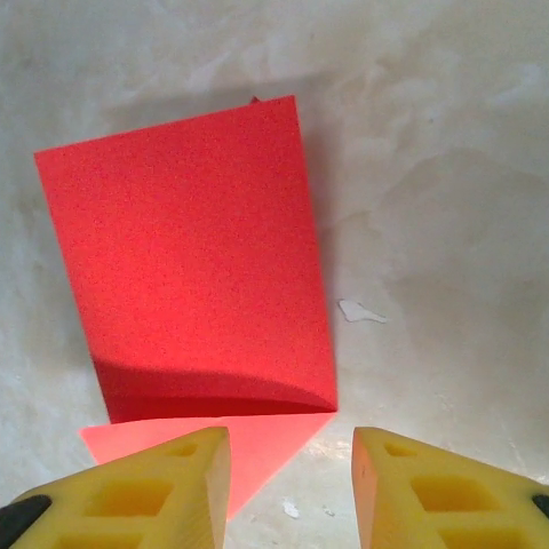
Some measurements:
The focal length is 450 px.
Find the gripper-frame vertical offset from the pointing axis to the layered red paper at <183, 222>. It's 0.025 meters up.
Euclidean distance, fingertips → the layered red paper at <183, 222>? It's 0.086 meters.
